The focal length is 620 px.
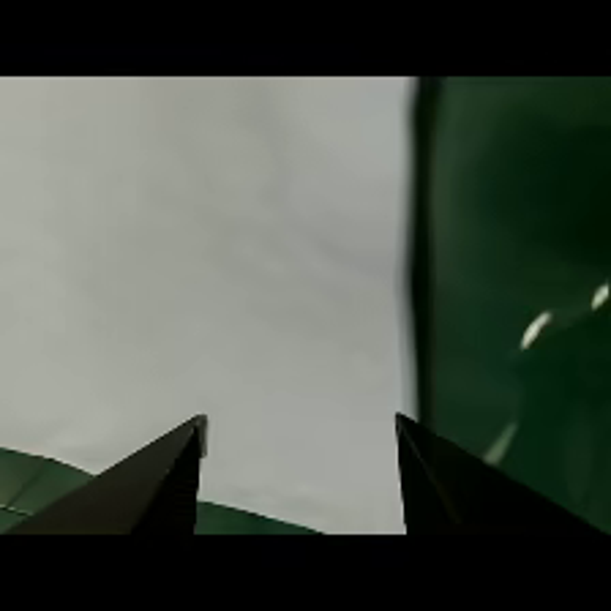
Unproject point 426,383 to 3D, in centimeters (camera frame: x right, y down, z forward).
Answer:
(6.7, 1.8, 25.9)

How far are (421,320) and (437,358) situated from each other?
0.060 feet

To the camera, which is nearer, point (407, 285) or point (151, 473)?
point (151, 473)

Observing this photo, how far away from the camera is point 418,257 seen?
22.9cm

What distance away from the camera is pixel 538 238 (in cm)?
20.5

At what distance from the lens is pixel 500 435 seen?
0.26 m

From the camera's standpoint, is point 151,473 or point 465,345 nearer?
point 151,473

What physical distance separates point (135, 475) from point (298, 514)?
0.764 ft

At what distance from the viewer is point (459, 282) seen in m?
0.23

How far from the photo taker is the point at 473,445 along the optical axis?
266mm

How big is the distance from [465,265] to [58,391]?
0.26 meters

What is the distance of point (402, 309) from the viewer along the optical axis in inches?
9.68

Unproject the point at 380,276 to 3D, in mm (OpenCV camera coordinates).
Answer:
(45, -24, 242)

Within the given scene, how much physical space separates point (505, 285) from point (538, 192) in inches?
1.41

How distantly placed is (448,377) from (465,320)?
0.03 meters

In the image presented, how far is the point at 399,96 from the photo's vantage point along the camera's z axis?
0.20 m

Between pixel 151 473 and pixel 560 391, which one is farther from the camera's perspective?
pixel 560 391

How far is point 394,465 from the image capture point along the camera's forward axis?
29.3cm

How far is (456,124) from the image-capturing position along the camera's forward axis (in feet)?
0.65

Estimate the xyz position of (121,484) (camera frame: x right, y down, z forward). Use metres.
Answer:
(-0.028, 0.028, 0.122)
